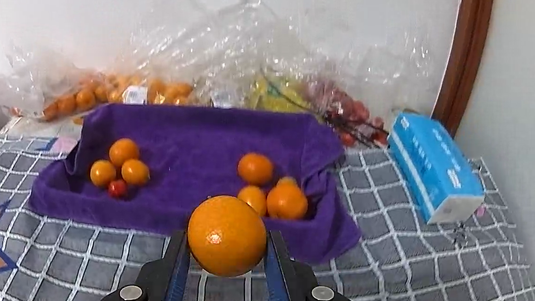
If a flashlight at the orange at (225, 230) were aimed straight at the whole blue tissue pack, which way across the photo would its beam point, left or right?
Right
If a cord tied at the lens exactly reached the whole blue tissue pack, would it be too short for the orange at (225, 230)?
No
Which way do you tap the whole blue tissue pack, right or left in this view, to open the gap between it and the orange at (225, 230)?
Right
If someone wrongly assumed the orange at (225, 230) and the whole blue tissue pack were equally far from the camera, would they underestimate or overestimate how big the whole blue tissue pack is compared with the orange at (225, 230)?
Underestimate
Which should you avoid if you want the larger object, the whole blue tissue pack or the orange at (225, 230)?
The orange
